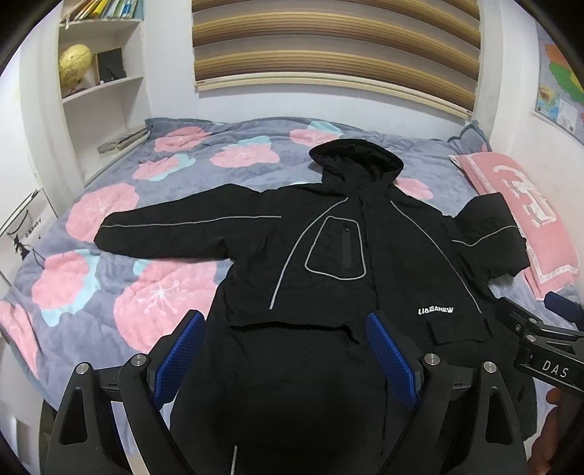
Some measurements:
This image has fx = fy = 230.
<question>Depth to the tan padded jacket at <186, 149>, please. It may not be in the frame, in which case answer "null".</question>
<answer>null</answer>
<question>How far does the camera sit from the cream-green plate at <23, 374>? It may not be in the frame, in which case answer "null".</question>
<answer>null</answer>
<question>At which pixel can you see a grey quilt, and how far away, in centimetres? It may not be in the frame, in which case answer "null".</question>
<answer><153, 292>, 35 centimetres</answer>
<question>Tell me how far it is between the point at <137, 305> and the point at <289, 439>.</question>
<answer>32 centimetres</answer>
<question>What distance separates the large black hooded jacket at <350, 263> from the camera? It may not be in the frame, in which case answer "null".</question>
<answer>40 centimetres</answer>
